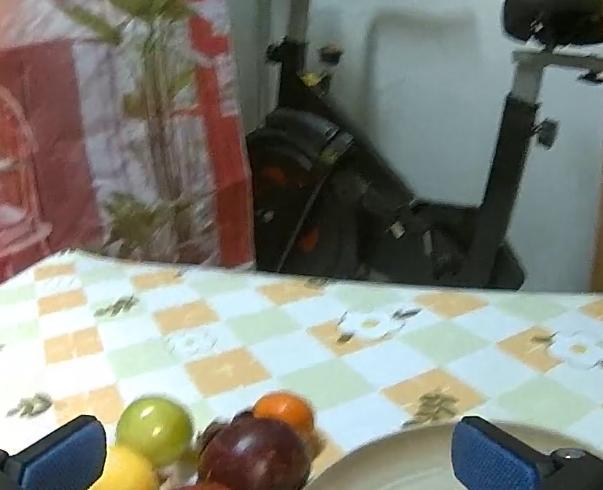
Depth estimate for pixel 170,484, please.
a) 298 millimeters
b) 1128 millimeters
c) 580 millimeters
a
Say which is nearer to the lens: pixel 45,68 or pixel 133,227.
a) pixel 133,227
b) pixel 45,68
b
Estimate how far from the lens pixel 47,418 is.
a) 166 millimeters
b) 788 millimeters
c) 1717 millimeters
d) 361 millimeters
d
